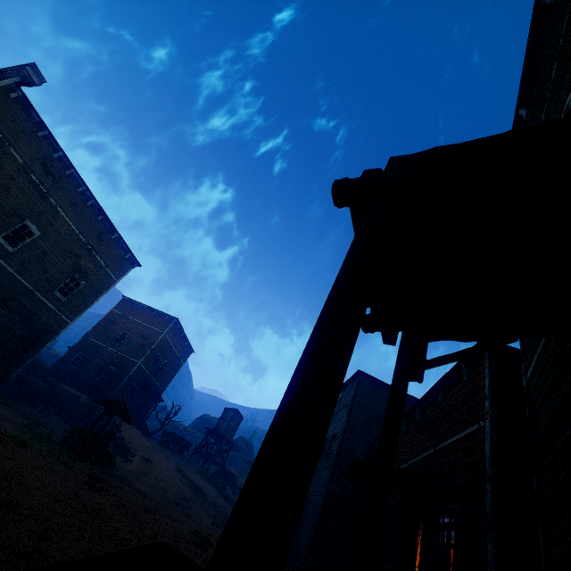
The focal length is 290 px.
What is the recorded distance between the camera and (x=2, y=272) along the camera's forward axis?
15039mm

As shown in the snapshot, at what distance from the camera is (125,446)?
18812 millimetres

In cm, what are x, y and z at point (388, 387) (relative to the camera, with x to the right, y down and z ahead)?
(706, 699, 1955)

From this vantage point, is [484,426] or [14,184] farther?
[14,184]

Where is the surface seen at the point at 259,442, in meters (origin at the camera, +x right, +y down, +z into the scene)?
(-7.04, 41.85, 76.31)

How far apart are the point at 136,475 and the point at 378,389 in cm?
1525

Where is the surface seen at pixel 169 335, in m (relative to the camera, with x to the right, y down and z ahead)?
(-13.53, 5.80, 33.44)

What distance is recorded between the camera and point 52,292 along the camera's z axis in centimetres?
1734

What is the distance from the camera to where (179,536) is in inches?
293

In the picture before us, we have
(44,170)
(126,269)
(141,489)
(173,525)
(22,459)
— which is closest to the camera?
(22,459)

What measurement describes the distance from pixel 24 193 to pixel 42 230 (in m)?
2.08

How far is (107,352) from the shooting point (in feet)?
101

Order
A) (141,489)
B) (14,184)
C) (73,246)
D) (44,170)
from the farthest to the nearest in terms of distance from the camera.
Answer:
(73,246), (44,170), (14,184), (141,489)

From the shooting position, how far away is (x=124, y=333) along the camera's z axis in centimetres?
3253

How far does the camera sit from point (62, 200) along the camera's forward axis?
16.9 metres

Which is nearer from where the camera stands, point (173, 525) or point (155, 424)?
point (173, 525)

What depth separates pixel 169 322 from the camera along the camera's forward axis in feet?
109

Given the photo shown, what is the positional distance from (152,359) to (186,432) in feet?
82.2

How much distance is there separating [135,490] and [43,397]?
50.7 feet

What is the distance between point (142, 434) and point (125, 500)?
806 inches

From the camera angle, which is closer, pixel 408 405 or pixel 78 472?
pixel 78 472

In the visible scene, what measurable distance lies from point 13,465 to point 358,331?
7.49 metres

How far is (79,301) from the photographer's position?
1892 centimetres
